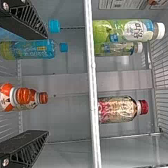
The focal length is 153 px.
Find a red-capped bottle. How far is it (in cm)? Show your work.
Location: (117, 108)
Edge pixels: (122, 96), (124, 121)
Apparent size = √((124 − 122)² + (121 − 96)²) = 25 px
Real size ≈ 6.2 cm
Depth = focal length × real size / apparent size = 153 × 6.2 / 25 = 37.9 cm
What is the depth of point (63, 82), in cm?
63.1
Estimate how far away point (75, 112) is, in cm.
64.7
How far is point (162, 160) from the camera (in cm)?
38.0
